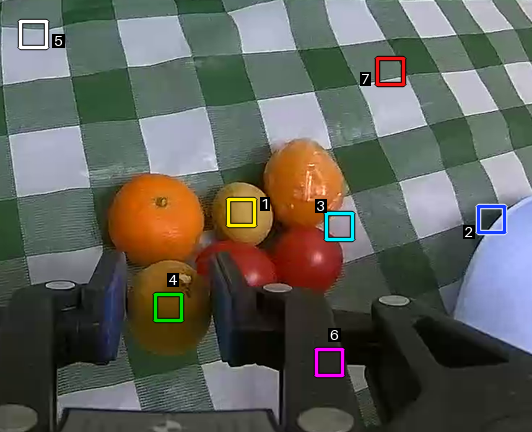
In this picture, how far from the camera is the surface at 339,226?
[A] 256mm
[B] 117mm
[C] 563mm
A
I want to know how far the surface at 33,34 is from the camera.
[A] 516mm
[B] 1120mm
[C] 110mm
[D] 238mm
D
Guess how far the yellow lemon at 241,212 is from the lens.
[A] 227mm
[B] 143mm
A
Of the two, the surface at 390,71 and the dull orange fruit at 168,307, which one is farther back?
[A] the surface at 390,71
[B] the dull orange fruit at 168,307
A
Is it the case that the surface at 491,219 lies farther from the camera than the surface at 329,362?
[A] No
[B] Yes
B
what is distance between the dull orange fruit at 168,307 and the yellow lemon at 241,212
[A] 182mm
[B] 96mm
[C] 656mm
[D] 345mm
B
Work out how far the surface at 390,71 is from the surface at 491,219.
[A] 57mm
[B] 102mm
B
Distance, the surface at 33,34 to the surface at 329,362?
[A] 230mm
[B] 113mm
A
